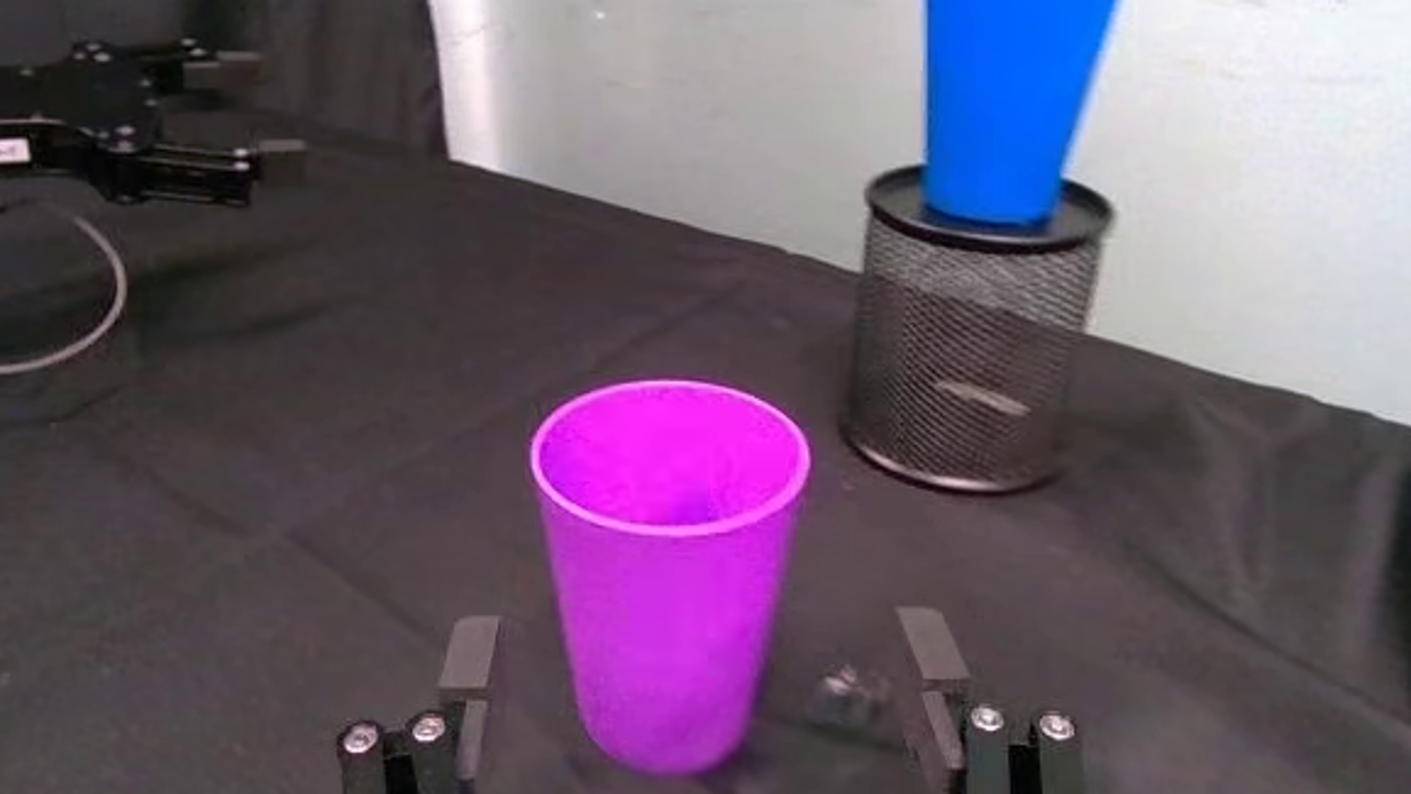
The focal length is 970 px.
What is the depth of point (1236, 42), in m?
0.63
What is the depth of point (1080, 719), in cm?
25.4
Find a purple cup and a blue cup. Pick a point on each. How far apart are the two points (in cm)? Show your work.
Purple cup: at (670, 482), depth ≈ 25.4 cm
Blue cup: at (1016, 25), depth ≈ 29.2 cm
Difference in the image plane ≈ 17.1 cm
Depth difference = 29.2 - 25.4 = 3.8 cm
Straight-line distance = √(difference in the image plane² + depth difference²) = √(17.1² + 3.8²) = 17.5 cm
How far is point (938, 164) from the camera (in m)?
0.33
